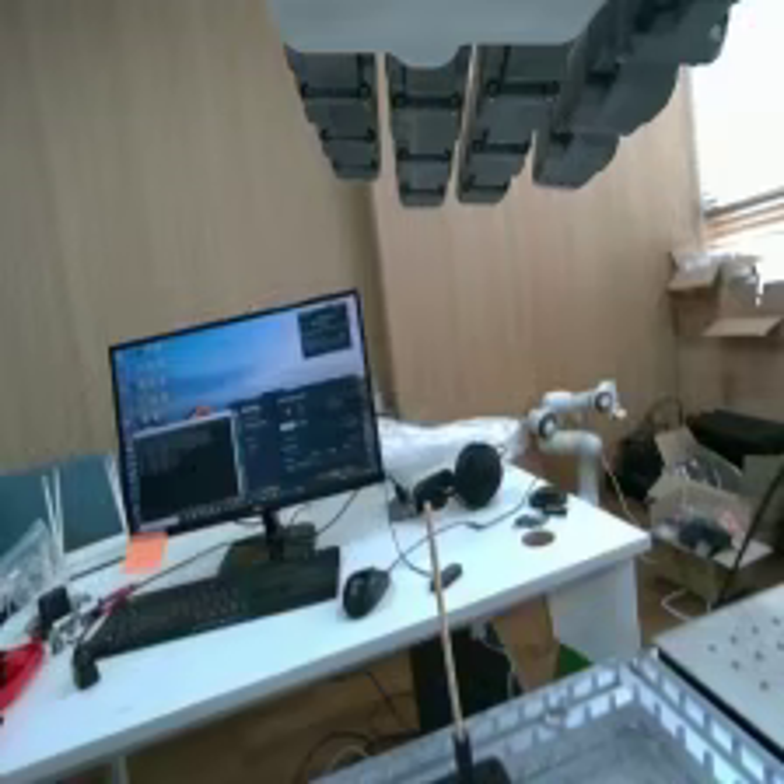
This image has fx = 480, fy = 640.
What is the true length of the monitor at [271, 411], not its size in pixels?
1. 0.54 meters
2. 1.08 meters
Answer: 1. 0.54 meters
